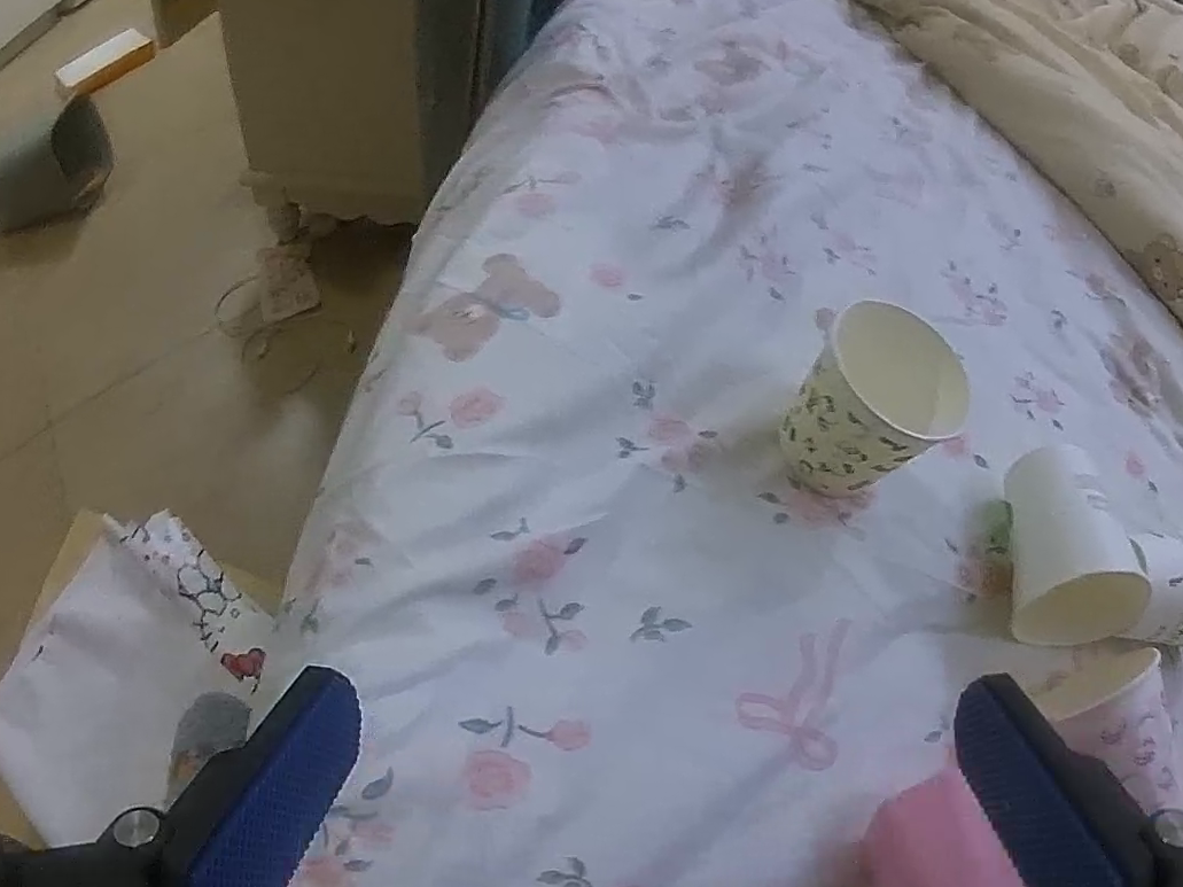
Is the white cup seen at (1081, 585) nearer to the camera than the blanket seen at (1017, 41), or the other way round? white cup
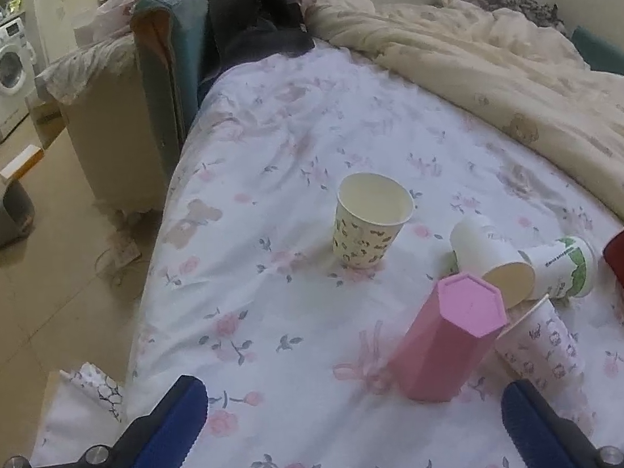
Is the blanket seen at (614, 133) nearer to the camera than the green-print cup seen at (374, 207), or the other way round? green-print cup
